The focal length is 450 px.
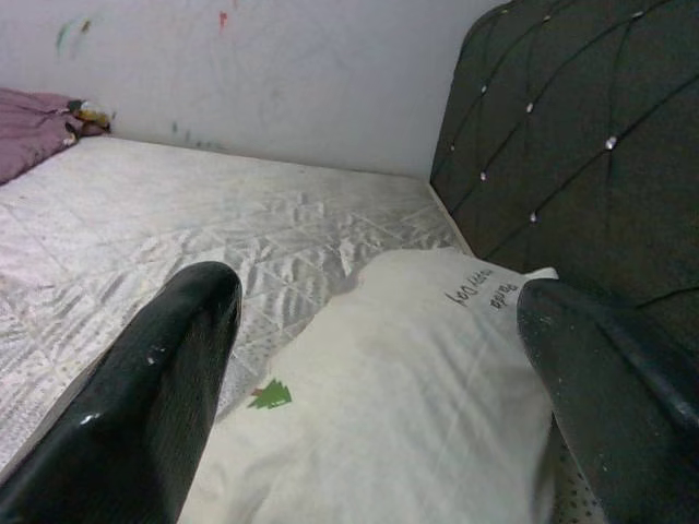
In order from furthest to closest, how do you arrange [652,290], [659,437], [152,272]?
[152,272]
[652,290]
[659,437]

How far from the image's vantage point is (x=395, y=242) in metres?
1.055

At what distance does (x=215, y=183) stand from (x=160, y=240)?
340mm

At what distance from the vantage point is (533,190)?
83.6cm

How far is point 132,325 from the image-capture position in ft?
0.238

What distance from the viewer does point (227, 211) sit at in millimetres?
1058

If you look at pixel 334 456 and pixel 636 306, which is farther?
pixel 636 306

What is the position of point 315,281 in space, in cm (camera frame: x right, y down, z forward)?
(-7.6, 4.2, 85.6)

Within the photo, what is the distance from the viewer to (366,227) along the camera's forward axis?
110.2 cm

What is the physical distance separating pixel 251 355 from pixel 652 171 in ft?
1.953

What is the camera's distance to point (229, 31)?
127.9 cm

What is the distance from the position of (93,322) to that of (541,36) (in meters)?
0.962

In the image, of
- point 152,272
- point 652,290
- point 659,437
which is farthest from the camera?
point 152,272

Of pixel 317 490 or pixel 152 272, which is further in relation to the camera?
pixel 152 272

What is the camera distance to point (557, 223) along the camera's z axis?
75.2cm

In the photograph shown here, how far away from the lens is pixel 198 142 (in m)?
1.417

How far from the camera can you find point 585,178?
2.265ft

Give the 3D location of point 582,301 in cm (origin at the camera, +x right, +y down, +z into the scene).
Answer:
(4.3, 0.8, 8.4)

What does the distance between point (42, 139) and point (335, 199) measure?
81.4 centimetres

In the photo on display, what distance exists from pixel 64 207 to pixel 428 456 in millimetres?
931

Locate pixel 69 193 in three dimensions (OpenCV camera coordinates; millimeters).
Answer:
(-650, -149, 1006)

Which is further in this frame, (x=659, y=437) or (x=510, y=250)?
(x=510, y=250)

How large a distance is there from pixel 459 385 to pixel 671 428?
394mm
